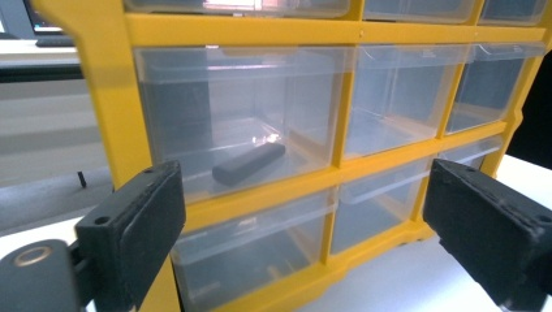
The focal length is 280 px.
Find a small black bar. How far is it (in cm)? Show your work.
Pixel: (249, 163)
Endpoints: (215, 180), (284, 145)
Span in pixels = √((284 − 215)² + (180 − 145)²) = 77 px
Real span ≈ 4.6 cm
Depth = focal length × real span / span in pixels = 280 × 4.6 / 77 = 16.7 cm
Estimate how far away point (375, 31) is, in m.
0.166
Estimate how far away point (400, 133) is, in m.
0.230
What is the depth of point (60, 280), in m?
0.051
